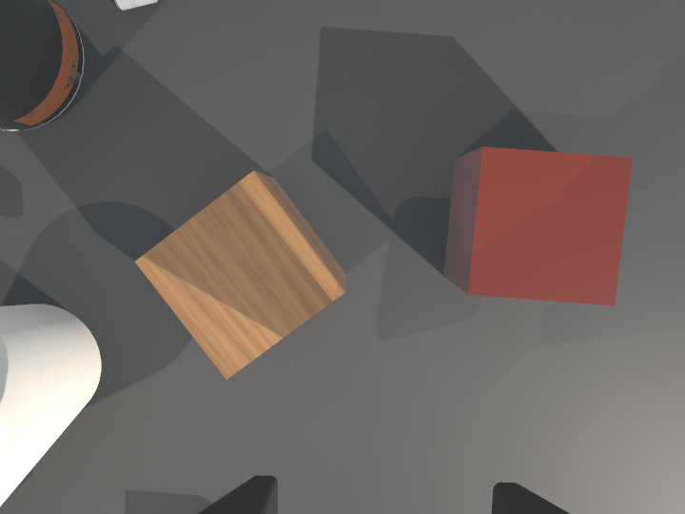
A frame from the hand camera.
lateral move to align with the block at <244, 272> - left: 41 millimetres
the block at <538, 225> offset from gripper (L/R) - right: 47 millimetres
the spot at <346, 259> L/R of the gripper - left
